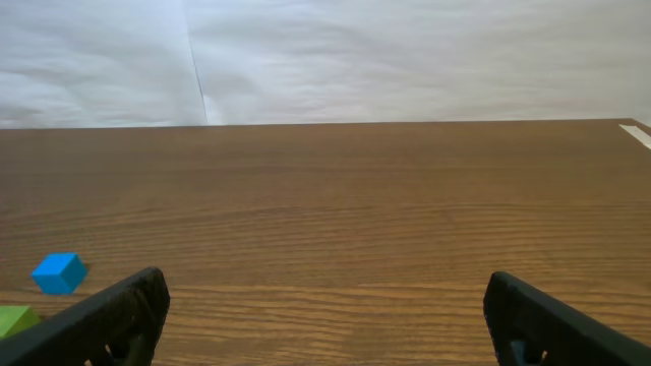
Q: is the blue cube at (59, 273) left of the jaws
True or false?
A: True.
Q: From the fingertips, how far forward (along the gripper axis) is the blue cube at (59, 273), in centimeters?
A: 14.8
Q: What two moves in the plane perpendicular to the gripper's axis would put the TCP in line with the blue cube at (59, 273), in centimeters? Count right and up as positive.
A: (-24.3, -13.8)
